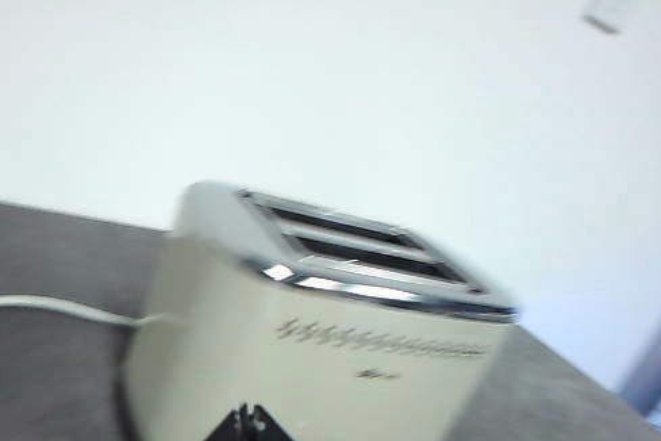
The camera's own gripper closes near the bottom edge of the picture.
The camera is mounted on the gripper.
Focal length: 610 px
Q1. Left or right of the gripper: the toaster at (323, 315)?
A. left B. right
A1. B. right

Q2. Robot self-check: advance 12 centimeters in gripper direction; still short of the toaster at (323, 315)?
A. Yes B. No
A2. A. Yes

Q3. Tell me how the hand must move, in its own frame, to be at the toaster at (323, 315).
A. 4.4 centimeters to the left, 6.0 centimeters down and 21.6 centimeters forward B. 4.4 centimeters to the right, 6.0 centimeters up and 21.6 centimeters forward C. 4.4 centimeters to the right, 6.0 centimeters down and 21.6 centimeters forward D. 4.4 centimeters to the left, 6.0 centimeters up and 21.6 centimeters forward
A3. C. 4.4 centimeters to the right, 6.0 centimeters down and 21.6 centimeters forward

